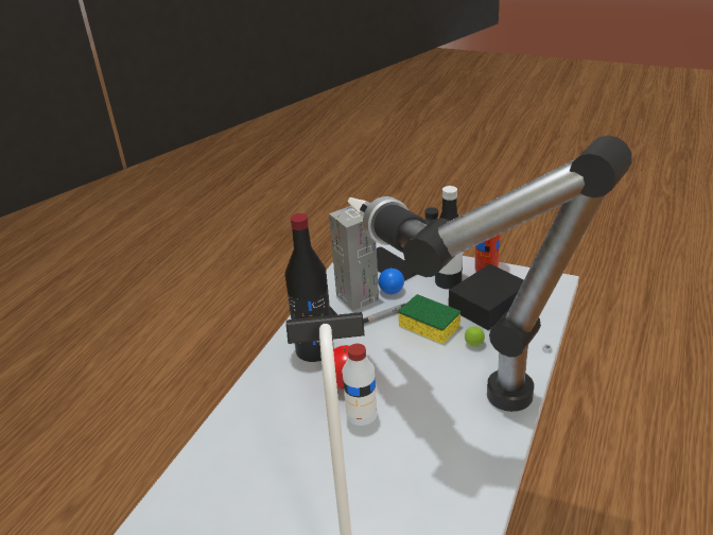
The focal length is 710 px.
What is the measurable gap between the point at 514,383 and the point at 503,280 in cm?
31.6

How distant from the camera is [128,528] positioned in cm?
109.9

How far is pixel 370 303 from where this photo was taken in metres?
1.532

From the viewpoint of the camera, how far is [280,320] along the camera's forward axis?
2.931 meters

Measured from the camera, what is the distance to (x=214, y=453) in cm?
121.1

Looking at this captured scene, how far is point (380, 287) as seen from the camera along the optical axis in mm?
1538

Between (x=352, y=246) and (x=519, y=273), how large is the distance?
411 mm

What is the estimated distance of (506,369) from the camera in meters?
1.214

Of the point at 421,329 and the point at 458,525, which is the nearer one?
the point at 458,525

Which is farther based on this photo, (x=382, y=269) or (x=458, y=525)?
(x=382, y=269)

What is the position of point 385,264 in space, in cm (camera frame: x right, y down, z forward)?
(6.7, -0.6, 163.8)

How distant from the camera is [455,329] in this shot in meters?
1.434

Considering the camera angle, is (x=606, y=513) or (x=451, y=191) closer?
(x=451, y=191)

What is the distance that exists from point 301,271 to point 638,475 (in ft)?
4.792

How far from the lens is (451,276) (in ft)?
5.048

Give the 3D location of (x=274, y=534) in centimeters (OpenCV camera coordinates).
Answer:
(-12.3, 39.9, 107.1)

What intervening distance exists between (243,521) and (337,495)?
0.352m
